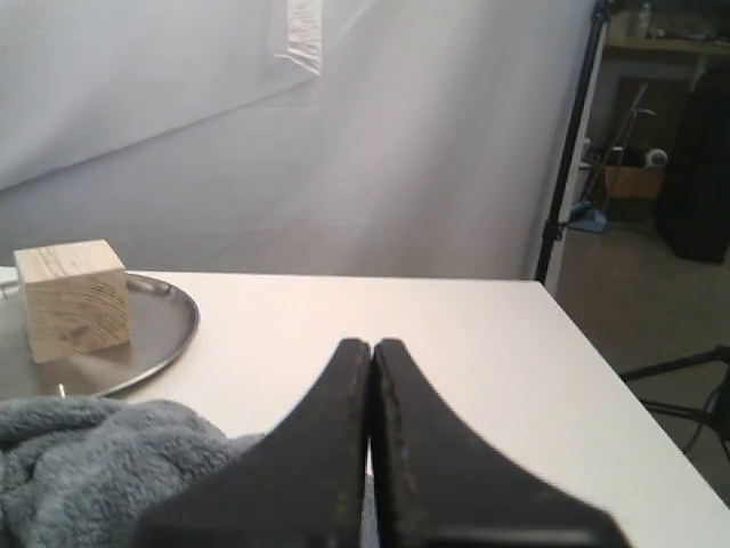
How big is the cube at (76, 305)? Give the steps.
Actual span: about 10.7 cm
Endpoints: (66, 244), (85, 353)
Apparent span = sqrt((85 - 66)^2 + (353 - 244)^2) = 111 px
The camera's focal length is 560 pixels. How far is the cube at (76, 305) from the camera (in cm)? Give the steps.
Distance = focal length * actual span / apparent span = 560 * 10.7 / 111 = 54.0 cm
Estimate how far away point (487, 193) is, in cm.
111.2
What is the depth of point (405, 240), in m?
1.14
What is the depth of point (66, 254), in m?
0.53
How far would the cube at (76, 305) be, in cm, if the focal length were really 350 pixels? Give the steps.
Distance = focal length * actual span / apparent span = 350 * 10.7 / 111 = 33.7 cm
